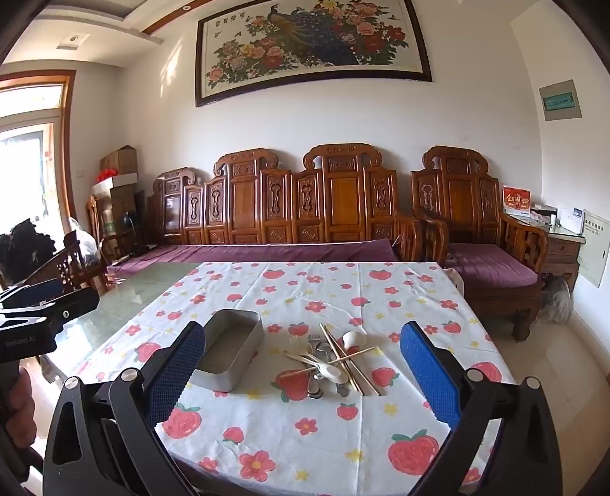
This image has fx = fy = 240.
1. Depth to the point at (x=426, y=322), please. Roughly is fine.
Approximately 0.53 metres
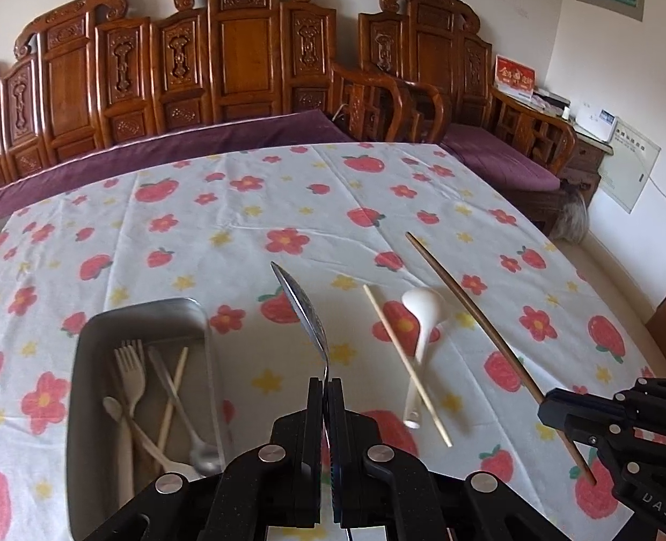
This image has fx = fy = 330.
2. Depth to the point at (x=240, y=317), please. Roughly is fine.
Approximately 0.32 metres
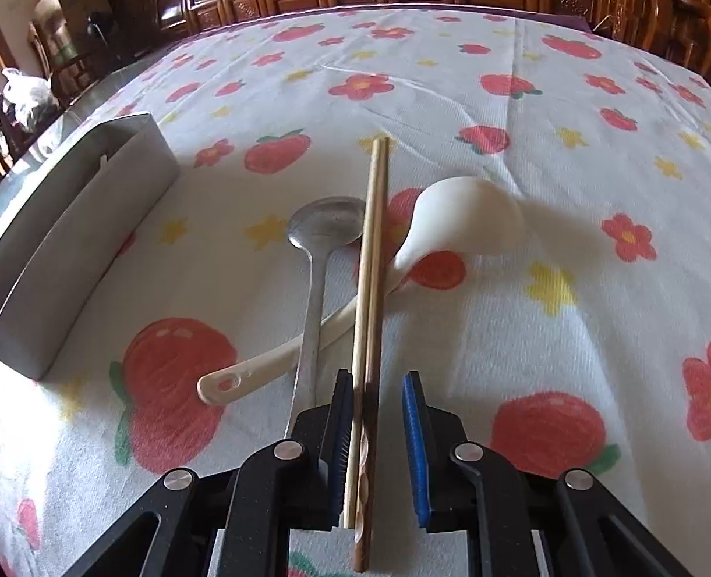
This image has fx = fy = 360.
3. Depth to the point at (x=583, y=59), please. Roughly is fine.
Approximately 0.28 metres
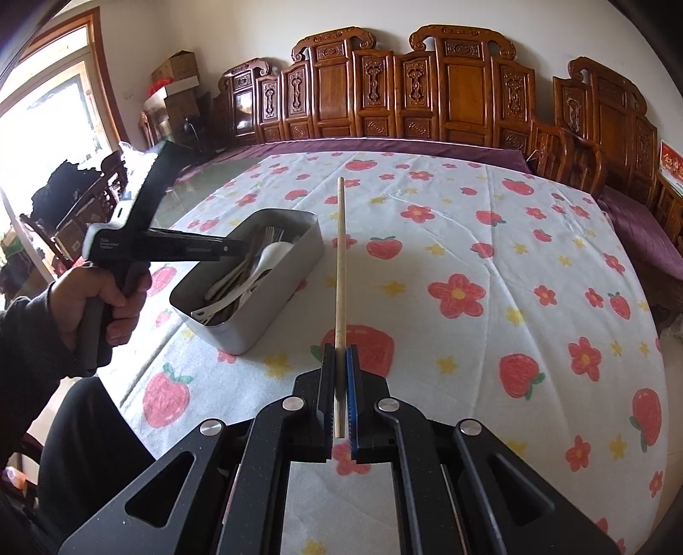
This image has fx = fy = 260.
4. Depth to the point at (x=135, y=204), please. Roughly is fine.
Approximately 0.15 metres
